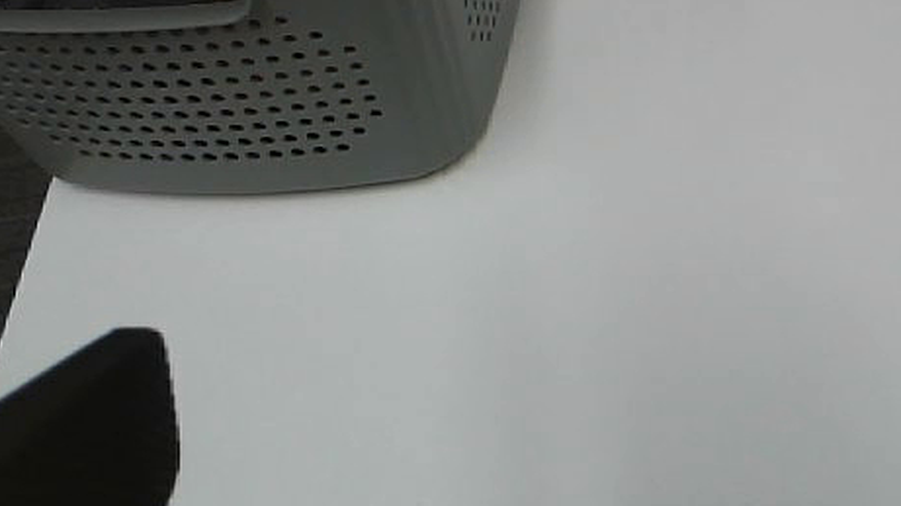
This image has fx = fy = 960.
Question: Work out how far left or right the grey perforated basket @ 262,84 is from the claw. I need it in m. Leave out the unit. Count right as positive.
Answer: -0.115

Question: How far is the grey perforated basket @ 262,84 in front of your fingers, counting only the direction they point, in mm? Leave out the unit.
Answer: 279

